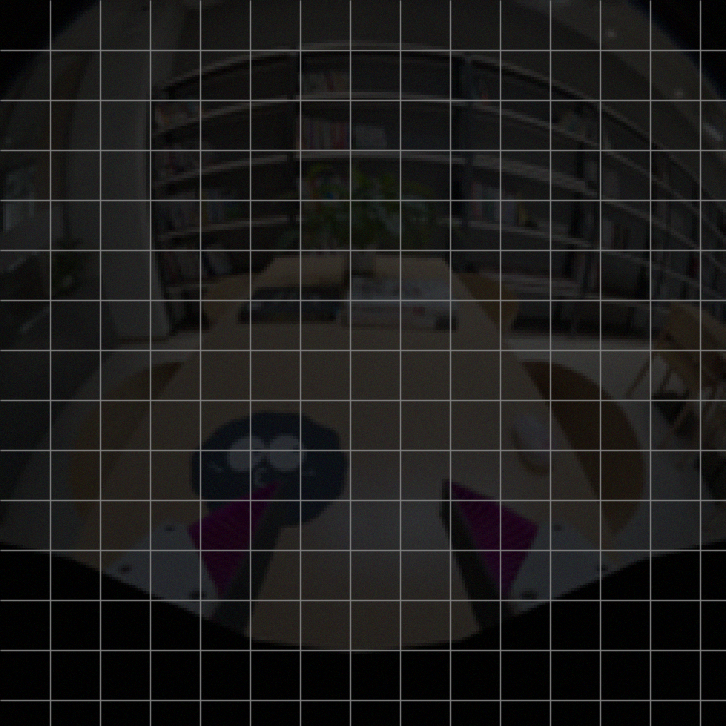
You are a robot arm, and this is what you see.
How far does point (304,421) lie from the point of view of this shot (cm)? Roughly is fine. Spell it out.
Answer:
Forty-seven centimetres.
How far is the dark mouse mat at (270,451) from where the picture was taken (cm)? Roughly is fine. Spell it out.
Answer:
Forty-two centimetres.
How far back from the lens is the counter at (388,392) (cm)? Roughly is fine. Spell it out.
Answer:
Fifty-four centimetres.
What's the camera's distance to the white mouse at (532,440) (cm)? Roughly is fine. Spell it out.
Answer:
Thirty-nine centimetres.
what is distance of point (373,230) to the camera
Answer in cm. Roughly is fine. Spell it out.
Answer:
Eighty-one centimetres.
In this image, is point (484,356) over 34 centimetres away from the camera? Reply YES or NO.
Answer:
YES.
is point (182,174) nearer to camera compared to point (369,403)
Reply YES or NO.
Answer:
NO.
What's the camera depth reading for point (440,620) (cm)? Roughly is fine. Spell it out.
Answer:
Twenty-three centimetres.
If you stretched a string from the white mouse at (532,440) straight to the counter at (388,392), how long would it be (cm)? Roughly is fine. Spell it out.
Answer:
Twenty-five centimetres.
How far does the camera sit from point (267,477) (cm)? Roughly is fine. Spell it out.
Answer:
Thirty-eight centimetres.
